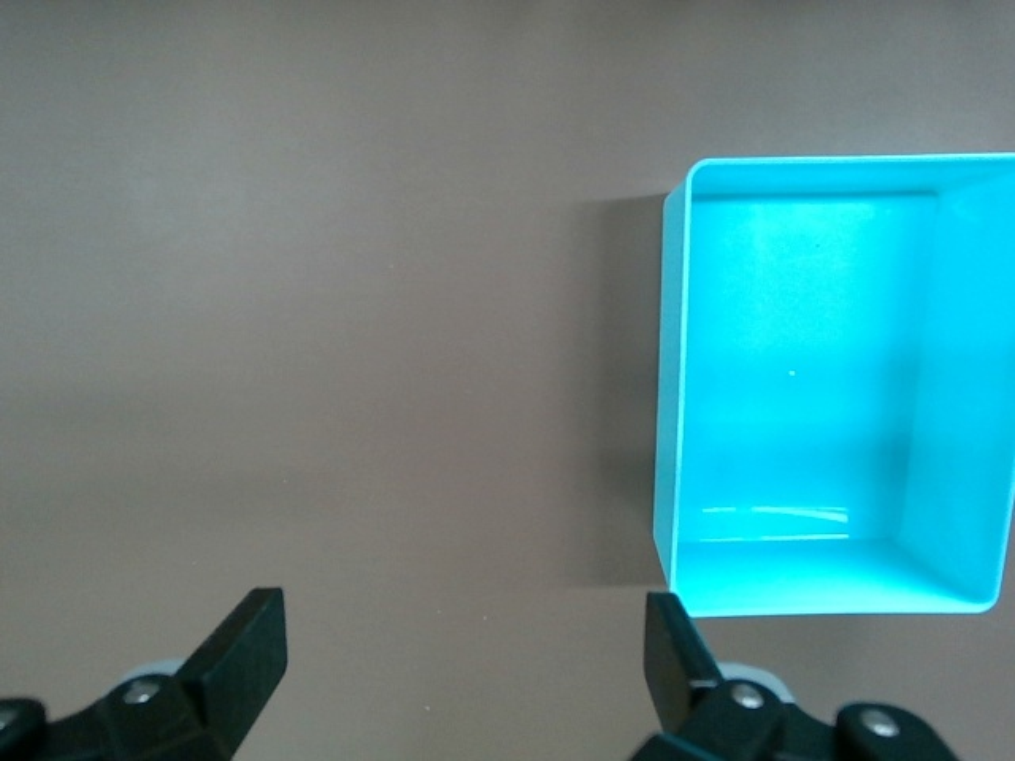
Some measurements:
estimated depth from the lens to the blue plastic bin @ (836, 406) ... 51.8cm.
